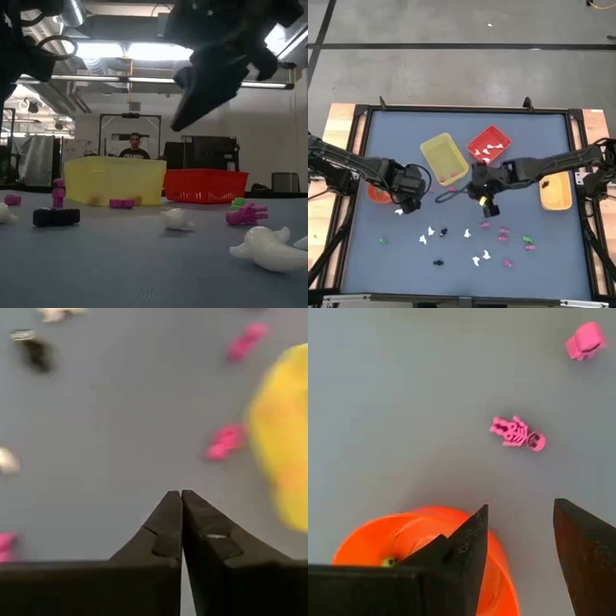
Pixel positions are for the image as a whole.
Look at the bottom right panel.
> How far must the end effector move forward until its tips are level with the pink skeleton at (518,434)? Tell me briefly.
Still 7.1 cm.
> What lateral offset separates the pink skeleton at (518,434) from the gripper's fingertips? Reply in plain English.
0.8 cm to the right to line up with the pink skeleton at (518,434).
